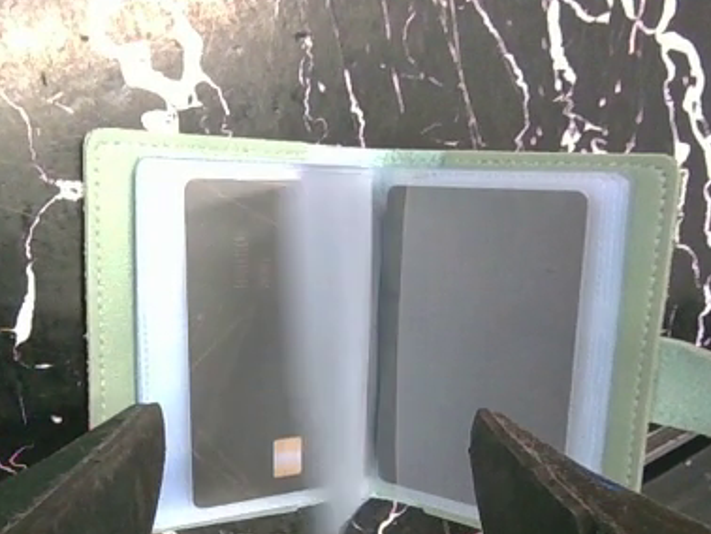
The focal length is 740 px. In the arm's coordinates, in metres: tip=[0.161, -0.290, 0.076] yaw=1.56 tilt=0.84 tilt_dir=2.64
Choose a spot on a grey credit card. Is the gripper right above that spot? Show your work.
Grey credit card: pixel (249, 444)
Going straight down, the gripper lands at: (229, 381)
Offset right in the image ≈ 0.005 m
Offset up in the image ≈ -0.018 m
Image right, in the arm's axes = (cos(yaw), sin(yaw)) = (cos(1.56), sin(1.56)) = (0.011, 1.000)
Image up, in the arm's axes = (-sin(yaw), cos(yaw)) = (-1.000, 0.011)
Move = offset right * image right + offset up * image up = 0.005 * (0.011, 1.000) + (-0.018) * (-1.000, 0.011) = (0.018, 0.005) m
Goal = tip + move = (0.161, -0.290) + (0.018, 0.005) = (0.179, -0.285) m
Length of the move = sqrt(0.018^2 + 0.005^2) = 0.019 m
Lined up (within 0.02 m)? 0.019 < 0.02, so yes
